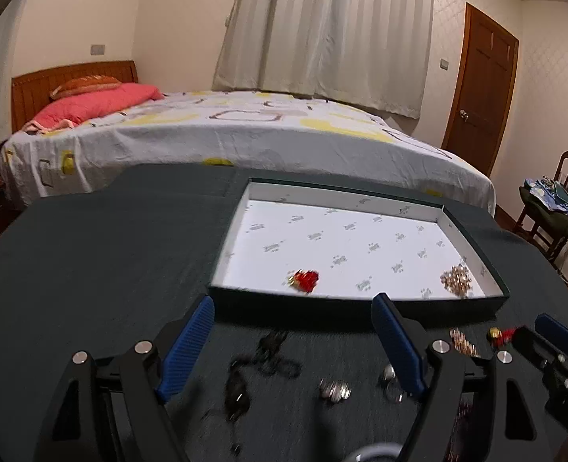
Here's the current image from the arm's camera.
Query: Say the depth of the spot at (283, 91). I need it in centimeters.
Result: 164.2 centimeters
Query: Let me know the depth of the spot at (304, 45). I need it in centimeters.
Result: 143.0 centimeters
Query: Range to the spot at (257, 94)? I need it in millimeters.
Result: 1600 millimeters
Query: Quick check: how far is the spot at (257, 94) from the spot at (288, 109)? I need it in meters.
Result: 0.890 meters
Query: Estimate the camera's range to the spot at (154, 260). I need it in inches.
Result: 9.3 inches
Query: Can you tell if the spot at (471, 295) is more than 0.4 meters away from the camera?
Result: nope
